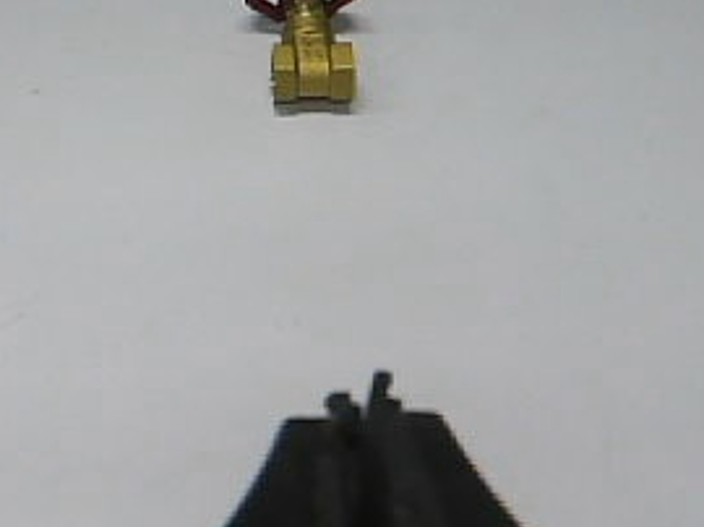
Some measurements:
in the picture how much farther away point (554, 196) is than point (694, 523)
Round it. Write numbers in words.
Ten centimetres.
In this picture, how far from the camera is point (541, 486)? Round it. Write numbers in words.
Forty-one centimetres.
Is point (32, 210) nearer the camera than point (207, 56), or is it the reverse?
Point (32, 210).
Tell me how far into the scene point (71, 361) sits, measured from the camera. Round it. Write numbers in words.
Forty-three centimetres.
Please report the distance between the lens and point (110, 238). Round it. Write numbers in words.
Forty-seven centimetres.
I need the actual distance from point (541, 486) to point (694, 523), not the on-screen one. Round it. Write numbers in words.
Five centimetres.
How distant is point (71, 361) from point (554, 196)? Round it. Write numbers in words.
Twenty centimetres.
